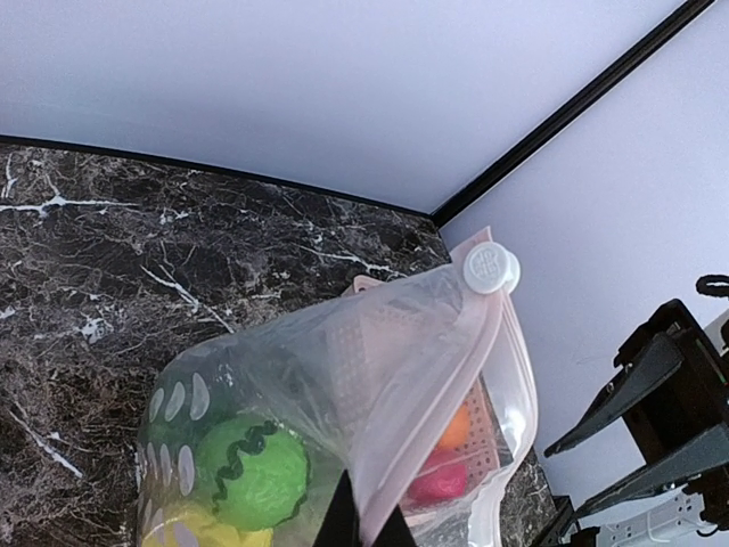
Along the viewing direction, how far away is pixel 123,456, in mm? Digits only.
278
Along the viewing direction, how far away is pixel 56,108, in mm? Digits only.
358
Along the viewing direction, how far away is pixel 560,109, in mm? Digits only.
711
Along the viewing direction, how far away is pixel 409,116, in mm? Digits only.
619
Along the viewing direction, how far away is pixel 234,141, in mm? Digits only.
538
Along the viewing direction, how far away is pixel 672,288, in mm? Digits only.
560
